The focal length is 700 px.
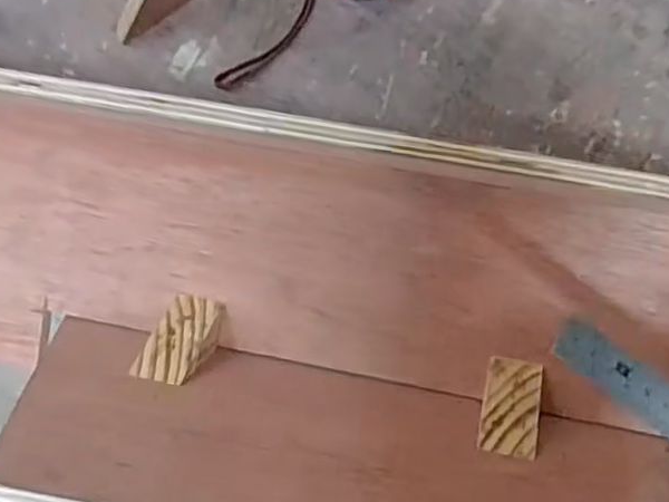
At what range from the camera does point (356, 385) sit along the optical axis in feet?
1.68

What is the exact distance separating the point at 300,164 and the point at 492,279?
0.535ft

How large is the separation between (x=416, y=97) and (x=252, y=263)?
17.4 cm

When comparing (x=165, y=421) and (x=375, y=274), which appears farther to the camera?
(x=375, y=274)

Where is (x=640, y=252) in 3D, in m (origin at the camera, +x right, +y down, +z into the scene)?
(0.215, 0.001, 0.469)

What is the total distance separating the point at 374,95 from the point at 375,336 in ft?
0.59

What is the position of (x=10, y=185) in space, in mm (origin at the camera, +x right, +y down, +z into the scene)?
(-245, -49, 567)

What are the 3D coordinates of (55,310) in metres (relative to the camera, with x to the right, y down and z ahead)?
(-0.212, 0.047, 0.565)

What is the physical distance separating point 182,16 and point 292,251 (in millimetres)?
195

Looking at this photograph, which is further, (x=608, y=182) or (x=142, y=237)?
(x=142, y=237)

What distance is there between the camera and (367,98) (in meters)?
0.52

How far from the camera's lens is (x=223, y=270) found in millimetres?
540

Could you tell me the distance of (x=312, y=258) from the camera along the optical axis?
0.53m

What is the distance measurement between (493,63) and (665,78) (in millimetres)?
121

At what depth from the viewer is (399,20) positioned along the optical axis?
51.3 cm

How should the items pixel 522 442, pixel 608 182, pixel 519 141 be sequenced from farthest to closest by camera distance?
1. pixel 519 141
2. pixel 522 442
3. pixel 608 182

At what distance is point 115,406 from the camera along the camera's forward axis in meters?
0.46

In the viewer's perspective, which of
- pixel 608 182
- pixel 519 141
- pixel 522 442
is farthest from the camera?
pixel 519 141

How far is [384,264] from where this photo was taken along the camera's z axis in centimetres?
51.3

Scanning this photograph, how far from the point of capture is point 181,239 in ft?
1.77

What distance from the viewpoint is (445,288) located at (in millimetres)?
507

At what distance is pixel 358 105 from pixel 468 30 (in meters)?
0.10
